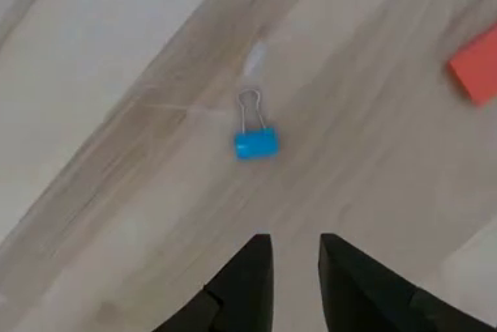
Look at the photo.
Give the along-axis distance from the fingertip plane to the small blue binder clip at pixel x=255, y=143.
5.1 cm
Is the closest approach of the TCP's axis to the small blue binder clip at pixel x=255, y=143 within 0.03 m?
yes
